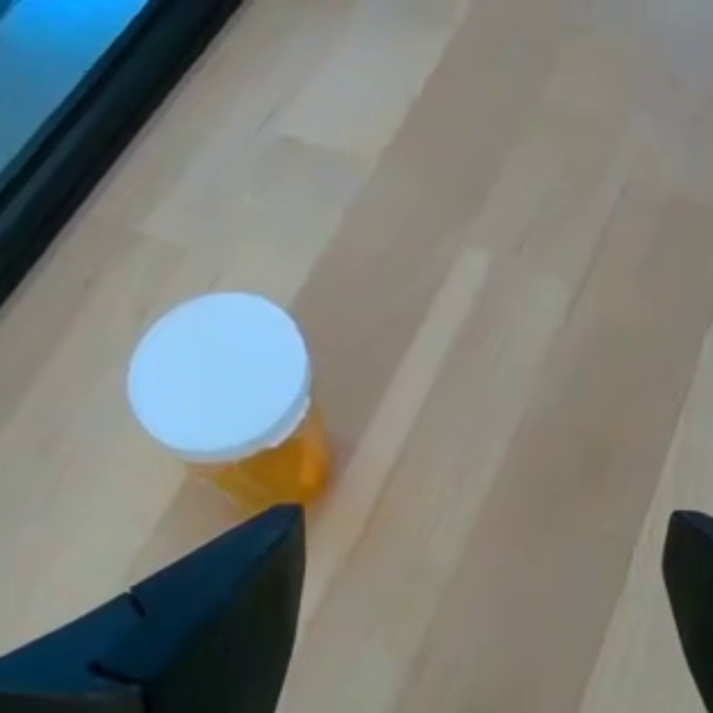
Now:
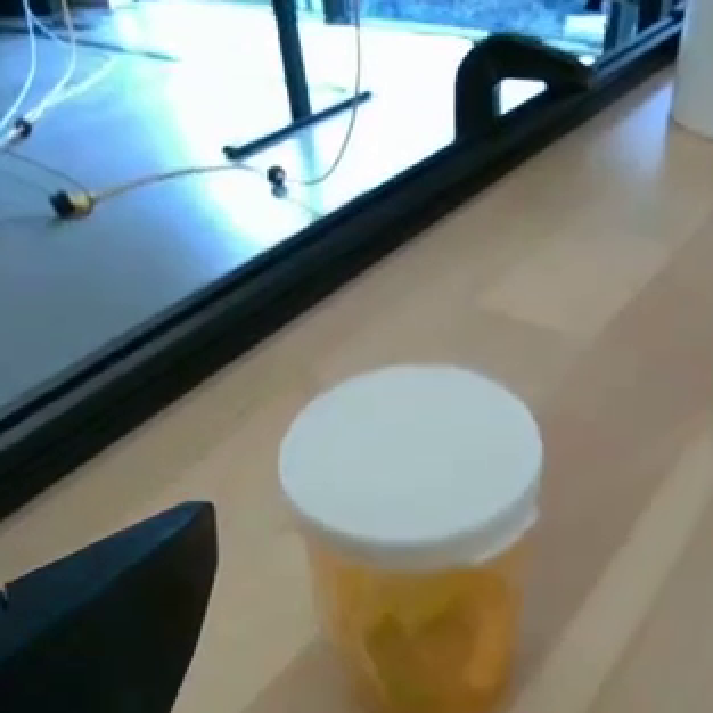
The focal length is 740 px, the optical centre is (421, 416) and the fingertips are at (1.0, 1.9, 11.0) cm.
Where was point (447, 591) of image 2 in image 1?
[263, 460]
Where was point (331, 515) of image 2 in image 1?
[177, 439]
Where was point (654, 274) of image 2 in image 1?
[431, 72]
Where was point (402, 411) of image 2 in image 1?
[208, 343]
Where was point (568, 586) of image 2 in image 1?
[364, 394]
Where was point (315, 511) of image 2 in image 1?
[168, 440]
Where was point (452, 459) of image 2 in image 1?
[247, 378]
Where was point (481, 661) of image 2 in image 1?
[302, 477]
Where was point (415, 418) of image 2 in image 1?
[218, 347]
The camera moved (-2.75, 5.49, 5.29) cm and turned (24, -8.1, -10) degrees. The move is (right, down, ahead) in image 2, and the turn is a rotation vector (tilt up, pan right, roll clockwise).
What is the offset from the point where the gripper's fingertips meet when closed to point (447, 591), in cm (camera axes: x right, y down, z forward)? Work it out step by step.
Match in image 1: (263, 460)
Lens distortion: small
Without the rotation = (263, 460) rotated by (-24, 8.1, 10) degrees = (324, 770)
Disparity in y = 770 - 591 = 179 px
Pixels from centre = 770 - 416 = 354 px
Depth = (focal length × move down - pixels from centre × move ahead) / disparity = (740 × 5.49 - 354 × 5.29) / 179 = (4062.6 - 1872.66) / 179 = 2189.94 / 179 = 12.2 cm
Right of the camera = (x - centre x) × depth / focal length = (447 - 421) × 12.2 / 740 = 0.4 cm
Down from the camera = (y - centre y) × depth / focal length = (591 - 416) × 12.2 / 740 = 2.9 cm
From the fingertips = (right, down, depth) - fingertips = (0.4, 2.9, 12.2) - (1.0, 1.9, 11.0) = (-0.6, 1.0, 1.2) cm
Between the fingers? maybe
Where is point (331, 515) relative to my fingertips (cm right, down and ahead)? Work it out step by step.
Match in image 1: (177, 439)
Lens distortion: small
Without the rotation = (177, 439) rotated by (-24, 8.1, 10) degrees = (244, 726)
Disparity in y = 726 - 515 = 211 px
Pixels from centre = 726 - 416 = 310 px
Depth = (focal length × move down - pixels from centre × move ahead) / disparity = (740 × 5.49 - 310 × 5.29) / 211 = (4062.6 - 1639.9) / 211 = 2422.7 / 211 = 11.5 cm
Right of the camera = (x - centre x) × depth / focal length = (331 - 421) × 11.5 / 740 = -1.4 cm
Down from the camera = (y - centre y) × depth / focal length = (515 - 416) × 11.5 / 740 = 1.5 cm
From the fingertips = (right, down, depth) - fingertips = (-1.4, 1.5, 11.5) - (1.0, 1.9, 11.0) = (-2.4, -0.4, 0.5) cm
Between the fingers? maybe
